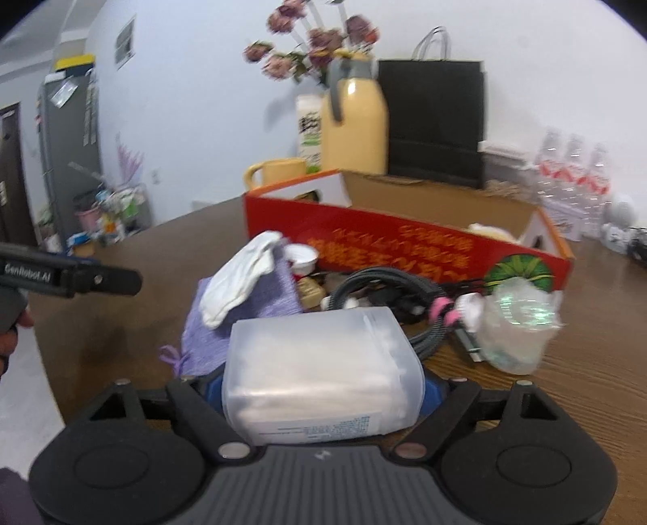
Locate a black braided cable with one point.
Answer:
[384, 278]

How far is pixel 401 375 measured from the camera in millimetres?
106

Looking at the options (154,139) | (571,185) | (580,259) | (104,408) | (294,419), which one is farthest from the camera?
(154,139)

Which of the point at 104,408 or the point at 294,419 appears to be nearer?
the point at 104,408

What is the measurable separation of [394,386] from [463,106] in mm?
613

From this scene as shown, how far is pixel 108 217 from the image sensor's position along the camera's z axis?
1.532 m

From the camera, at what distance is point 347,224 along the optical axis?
10.31 inches

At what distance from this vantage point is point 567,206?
0.436 meters

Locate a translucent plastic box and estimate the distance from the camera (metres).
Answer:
(318, 375), 0.106 metres

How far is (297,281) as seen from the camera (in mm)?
266

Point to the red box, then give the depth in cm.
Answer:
(404, 246), 24.4 cm

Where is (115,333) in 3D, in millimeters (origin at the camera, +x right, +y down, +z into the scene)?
(-182, 36, 213)

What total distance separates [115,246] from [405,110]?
2.084 feet

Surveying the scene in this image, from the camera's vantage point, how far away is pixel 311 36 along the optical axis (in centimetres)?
47.3

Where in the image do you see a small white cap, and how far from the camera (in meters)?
(302,255), 0.279 meters

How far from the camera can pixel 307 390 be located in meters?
0.100

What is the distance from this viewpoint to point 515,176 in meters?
0.475

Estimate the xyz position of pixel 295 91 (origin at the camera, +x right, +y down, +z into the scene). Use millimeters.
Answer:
(-89, -625, 784)

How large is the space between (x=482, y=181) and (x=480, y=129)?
0.359ft

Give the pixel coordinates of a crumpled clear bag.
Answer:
(518, 323)

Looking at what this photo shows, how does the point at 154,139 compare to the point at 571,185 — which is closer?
the point at 571,185

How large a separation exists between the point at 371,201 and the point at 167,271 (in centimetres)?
33.0
